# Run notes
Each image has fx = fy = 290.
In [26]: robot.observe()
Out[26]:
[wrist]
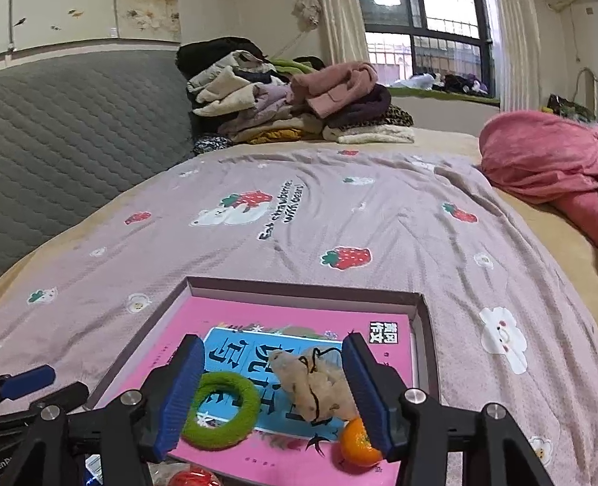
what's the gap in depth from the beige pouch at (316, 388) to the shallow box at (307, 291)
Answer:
Something like 16.7cm.
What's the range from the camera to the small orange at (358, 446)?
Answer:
16.3cm from the camera.
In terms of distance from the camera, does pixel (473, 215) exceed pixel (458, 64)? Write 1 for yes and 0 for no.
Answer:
0
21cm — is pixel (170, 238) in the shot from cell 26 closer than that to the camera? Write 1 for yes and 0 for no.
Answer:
0
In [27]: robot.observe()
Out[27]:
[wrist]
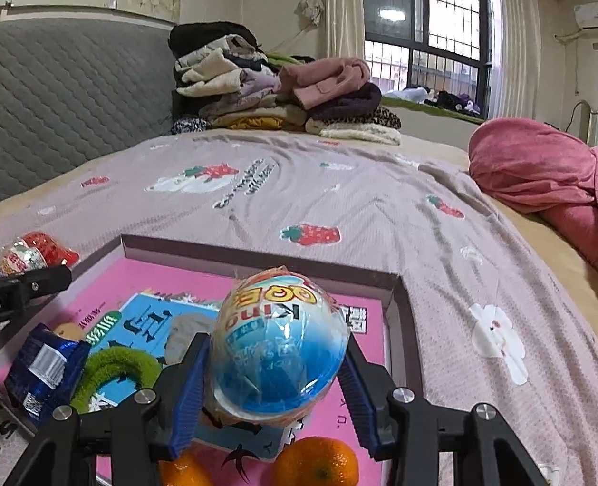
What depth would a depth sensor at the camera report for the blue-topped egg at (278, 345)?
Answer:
Approximately 8.8cm.
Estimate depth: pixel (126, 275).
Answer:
Depth: 26.6cm.
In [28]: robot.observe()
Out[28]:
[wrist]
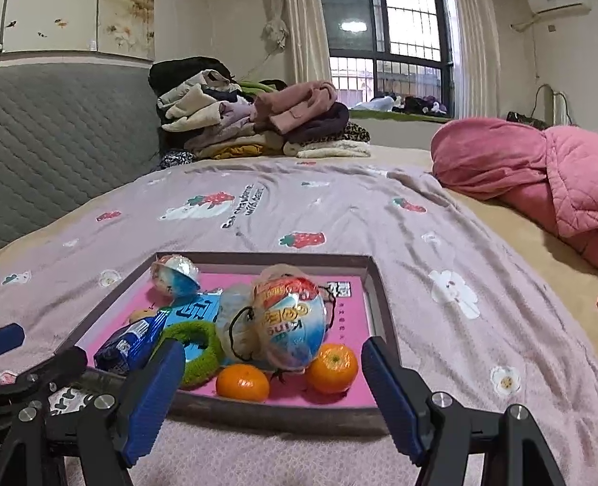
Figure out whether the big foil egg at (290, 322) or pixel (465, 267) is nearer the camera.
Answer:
I'd say the big foil egg at (290, 322).
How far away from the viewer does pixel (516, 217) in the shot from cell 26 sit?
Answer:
It's about 46.6cm away.
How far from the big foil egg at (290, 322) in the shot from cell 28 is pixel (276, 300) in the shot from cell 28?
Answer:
That's roughly 1.9cm.
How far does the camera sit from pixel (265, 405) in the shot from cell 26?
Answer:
Around 22.9cm.
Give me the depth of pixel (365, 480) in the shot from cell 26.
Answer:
It's 16.0cm away.
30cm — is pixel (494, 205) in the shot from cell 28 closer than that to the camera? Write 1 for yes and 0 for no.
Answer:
0
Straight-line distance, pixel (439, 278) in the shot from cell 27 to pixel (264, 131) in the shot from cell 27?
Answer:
Estimated: 98.7cm.
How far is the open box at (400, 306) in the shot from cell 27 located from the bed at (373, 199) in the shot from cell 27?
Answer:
The distance is about 28.1cm.
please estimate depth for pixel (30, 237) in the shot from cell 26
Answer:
53.2cm, roughly.
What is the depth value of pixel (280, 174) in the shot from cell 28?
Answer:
85.3cm, roughly.
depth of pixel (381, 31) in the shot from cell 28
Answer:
Approximately 272.1cm.
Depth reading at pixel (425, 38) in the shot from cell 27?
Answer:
249.1cm or so.
